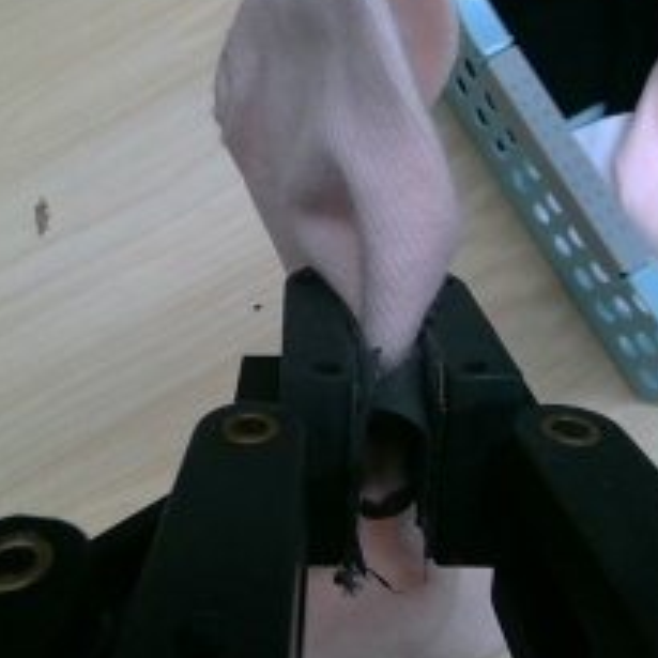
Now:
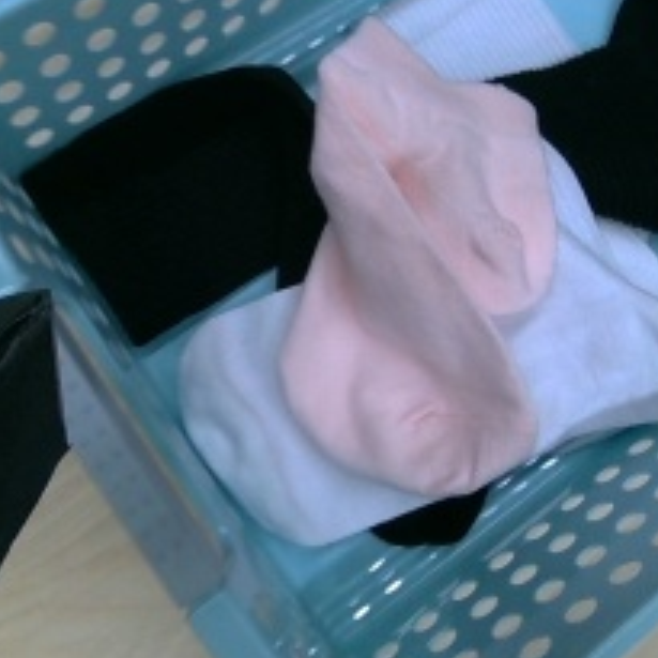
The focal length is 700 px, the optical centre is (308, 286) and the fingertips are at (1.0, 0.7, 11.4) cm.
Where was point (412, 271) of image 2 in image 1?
out of view
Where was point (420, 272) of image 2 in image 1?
out of view
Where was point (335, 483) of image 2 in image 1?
out of view
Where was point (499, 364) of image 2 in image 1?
out of view
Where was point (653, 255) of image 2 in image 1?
out of view
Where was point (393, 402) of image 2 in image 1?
out of view
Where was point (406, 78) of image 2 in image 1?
out of view
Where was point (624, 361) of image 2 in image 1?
out of view
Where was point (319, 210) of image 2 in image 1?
[657, 48]
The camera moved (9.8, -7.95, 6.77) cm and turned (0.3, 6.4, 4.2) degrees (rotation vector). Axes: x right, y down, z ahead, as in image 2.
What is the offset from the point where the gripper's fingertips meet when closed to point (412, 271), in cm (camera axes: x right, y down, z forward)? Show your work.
In image 1: out of view, so can't triangulate
Estimated depth ≈ 20.5 cm
Right of the camera = (x − centre x) × depth / focal length = (412 − 308) × 20.5 / 700 = 3.0 cm
Down from the camera = (y − centre y) × depth / focal length = (271 − 286) × 20.5 / 700 = -0.4 cm
From the fingertips = (right, down, depth) − fingertips = (3.0, -0.4, 20.5) − (1.0, 0.7, 11.4) = (2.0, -1.1, 9.1) cm
Between the fingers? no
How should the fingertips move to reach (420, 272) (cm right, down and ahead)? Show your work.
In image 1: out of view, so can't triangulate
Estimated depth ≈ 20.5 cm
Right of the camera = (x − centre x) × depth / focal length = (420 − 308) × 20.5 / 700 = 3.3 cm
Down from the camera = (y − centre y) × depth / focal length = (272 − 286) × 20.5 / 700 = -0.4 cm
From the fingertips = (right, down, depth) − fingertips = (3.3, -0.4, 20.5) − (1.0, 0.7, 11.4) = (2.3, -1.1, 9.1) cm
Between the fingers? no
